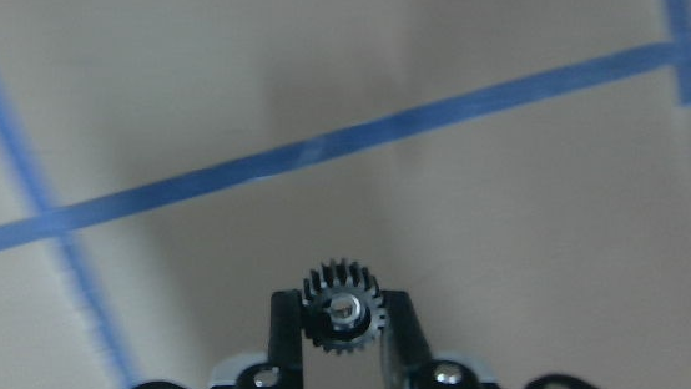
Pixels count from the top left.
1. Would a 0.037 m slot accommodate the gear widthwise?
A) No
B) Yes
B)
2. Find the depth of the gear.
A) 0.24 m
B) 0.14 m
B)
